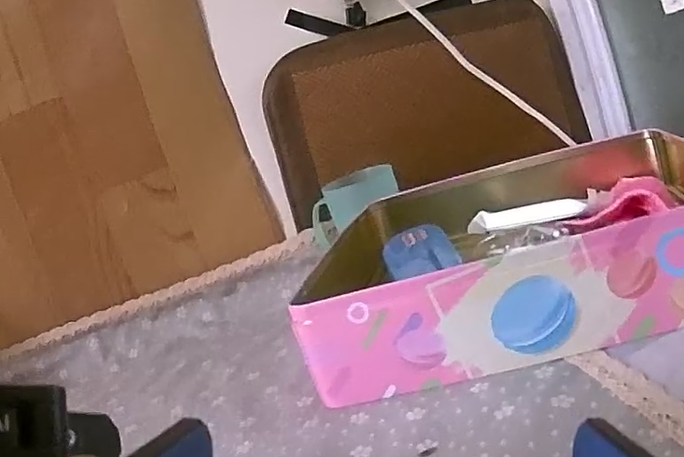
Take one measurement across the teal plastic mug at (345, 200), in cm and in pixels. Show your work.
Real span ≈ 9.6 cm
Endpoints: (313, 225), (390, 166)
Span in the image = √((390 - 313)² + (225 - 166)²) = 97 px
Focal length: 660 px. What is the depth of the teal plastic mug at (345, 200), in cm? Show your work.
Distance from the camera = focal length · real span / span in the image = 660 · 9.6 / 97 = 65.3 cm
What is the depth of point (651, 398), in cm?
27.3
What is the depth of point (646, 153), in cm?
53.4
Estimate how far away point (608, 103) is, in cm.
65.6
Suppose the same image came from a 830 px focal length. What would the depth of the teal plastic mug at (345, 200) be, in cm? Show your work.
Distance from the camera = focal length · real span / span in the image = 830 · 9.6 / 97 = 82.1 cm
